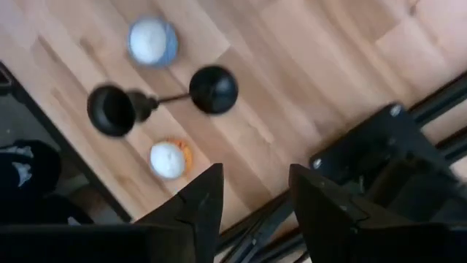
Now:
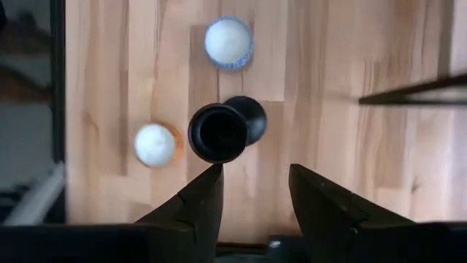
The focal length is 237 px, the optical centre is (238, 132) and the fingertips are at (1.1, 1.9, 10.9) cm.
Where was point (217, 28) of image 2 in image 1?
[135, 38]
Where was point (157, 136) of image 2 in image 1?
[164, 152]
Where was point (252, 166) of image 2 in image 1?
[253, 118]
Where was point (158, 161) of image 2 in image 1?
[179, 169]
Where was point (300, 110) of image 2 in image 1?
[249, 40]
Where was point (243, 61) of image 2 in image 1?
[170, 44]
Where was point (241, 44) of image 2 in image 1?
[158, 34]
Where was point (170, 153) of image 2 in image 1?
[182, 156]
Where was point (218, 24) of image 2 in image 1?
[133, 35]
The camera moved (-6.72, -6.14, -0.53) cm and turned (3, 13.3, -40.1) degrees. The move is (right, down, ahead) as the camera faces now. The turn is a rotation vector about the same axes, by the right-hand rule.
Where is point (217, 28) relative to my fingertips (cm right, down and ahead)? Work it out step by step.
Same point in image 1: (135, 38)
Lens distortion: small
Corrected for the turn = (135, 38) rotated by (-3, -13.3, 40.1) degrees = (162, -23)
Shift in x = 162 - 217 = -55 px
Pixels from centre = 162 - 238 = -76 px
Depth = (focal length * move right - pixels from centre * move ahead) / shift = (237 * (-6.72) - (-76) * (-0.53)) / (-55) = (-1592.64 - 40.28) / (-55) = -1632.92 / (-55) = 29.7 cm
Right of the camera = (x - centre x) * depth / focal length = (217 - 238) * 29.7 / 237 = -2.6 cm
Down from the camera = (y - centre y) * depth / focal length = (28 - 132) * 29.7 / 237 = -13.0 cm
From the fingertips = (right, down, depth) - fingertips = (-2.6, -13.0, 29.7) - (1.1, 1.9, 10.9) = (-3.7, -14.9, 18.8) cm
Between the fingers? no
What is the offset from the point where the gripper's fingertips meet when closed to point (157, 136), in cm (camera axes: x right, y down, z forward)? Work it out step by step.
Same point in image 1: (164, 152)
Lens distortion: small
Corrected for the turn = (164, 152) rotated by (-3, -13.3, 40.1) degrees = (103, 88)
Shift in x = 103 - 157 = -54 px
Pixels from centre = 103 - 238 = -135 px
Depth = (focal length * move right - pixels from centre * move ahead) / shift = (237 * (-6.72) - (-135) * (-0.53)) / (-54) = (-1592.64 - 71.55) / (-54) = -1664.19 / (-54) = 30.8 cm
Right of the camera = (x - centre x) * depth / focal length = (157 - 238) * 30.8 / 237 = -10.5 cm
Down from the camera = (y - centre y) * depth / focal length = (136 - 132) * 30.8 / 237 = 0.5 cm
From the fingertips = (right, down, depth) - fingertips = (-10.5, 0.5, 30.8) - (1.1, 1.9, 10.9) = (-11.6, -1.4, 19.9) cm
Between the fingers? no
